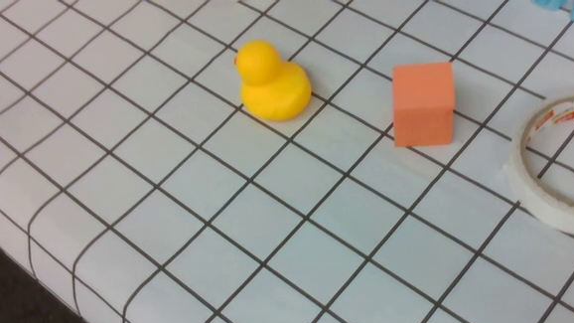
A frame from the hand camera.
How much is the width of the orange cube @ (422, 86)?
Options: 5.2 centimetres | 7.8 centimetres | 3.5 centimetres
3.5 centimetres
What's the minimum gripper opening that fits around the duck @ (276, 84)?
Options: 11.6 centimetres | 5.4 centimetres | 24.6 centimetres | 52.2 centimetres
5.4 centimetres
I'm curious how long the orange cube @ (422, 86) is.
Options: 4.9 centimetres | 7.8 centimetres | 12.3 centimetres
4.9 centimetres
How far is the orange cube @ (422, 86) from me, looking through this camera?
Options: 36.1 centimetres | 24.3 centimetres | 53.6 centimetres | 79.7 centimetres
36.1 centimetres
